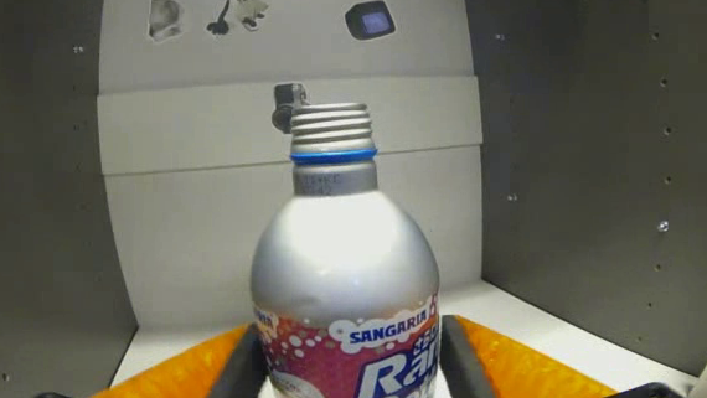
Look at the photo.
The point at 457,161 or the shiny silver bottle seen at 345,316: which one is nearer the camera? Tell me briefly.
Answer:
the shiny silver bottle seen at 345,316
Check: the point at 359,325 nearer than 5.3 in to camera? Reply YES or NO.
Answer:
YES
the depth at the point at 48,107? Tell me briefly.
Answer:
About 7.8 in.
